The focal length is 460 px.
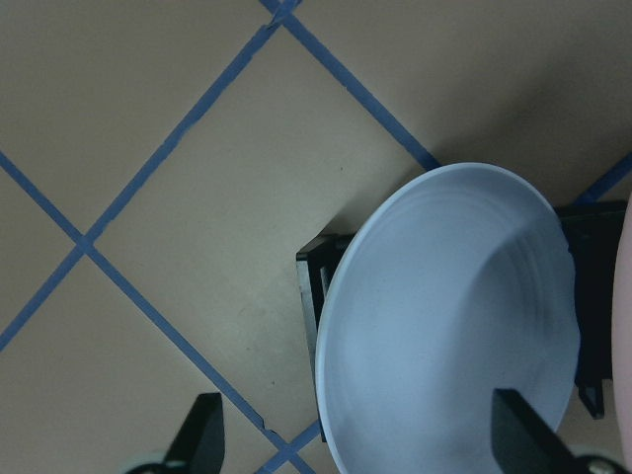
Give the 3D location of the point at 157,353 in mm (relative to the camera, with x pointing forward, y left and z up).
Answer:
(377, 133, -94)

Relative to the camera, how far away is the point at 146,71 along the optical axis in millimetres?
341

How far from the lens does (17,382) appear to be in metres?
0.406

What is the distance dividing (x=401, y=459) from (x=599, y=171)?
8.77 inches

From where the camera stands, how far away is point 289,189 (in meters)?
0.337

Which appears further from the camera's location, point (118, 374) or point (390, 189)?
point (118, 374)

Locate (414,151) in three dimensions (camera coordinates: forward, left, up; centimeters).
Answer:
(31.9, -6.7, 6.1)

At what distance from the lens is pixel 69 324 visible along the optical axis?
38.7 cm

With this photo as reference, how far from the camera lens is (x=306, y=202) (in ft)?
1.106

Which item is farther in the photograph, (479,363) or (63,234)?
(63,234)

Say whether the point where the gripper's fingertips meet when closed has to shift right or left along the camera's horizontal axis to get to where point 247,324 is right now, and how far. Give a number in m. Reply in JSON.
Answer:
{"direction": "left", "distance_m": 0.068}

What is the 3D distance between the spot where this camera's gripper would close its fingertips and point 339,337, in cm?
7.0

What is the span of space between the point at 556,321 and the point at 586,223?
6.3 centimetres

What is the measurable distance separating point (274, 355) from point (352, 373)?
13.2 cm

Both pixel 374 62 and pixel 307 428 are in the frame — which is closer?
pixel 374 62

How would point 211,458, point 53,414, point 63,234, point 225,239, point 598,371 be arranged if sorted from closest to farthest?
point 211,458, point 598,371, point 225,239, point 63,234, point 53,414

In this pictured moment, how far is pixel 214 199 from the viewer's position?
13.71 inches

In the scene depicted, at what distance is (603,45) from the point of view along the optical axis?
28.9 cm

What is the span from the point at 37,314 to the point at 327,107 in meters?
0.301

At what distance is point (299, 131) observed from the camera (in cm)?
33.0

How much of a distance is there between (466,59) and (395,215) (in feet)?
0.448

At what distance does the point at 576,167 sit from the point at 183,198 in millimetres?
280

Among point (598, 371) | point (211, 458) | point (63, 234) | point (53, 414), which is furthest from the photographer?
point (53, 414)

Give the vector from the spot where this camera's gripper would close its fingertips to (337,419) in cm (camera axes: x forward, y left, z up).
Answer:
(6.4, 0.3, -3.1)

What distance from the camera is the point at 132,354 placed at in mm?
381

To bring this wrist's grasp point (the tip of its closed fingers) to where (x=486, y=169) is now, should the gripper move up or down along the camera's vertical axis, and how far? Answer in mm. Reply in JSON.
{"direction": "up", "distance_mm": 95}

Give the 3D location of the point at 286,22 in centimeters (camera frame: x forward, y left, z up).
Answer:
(31.9, 2.2, 15.1)
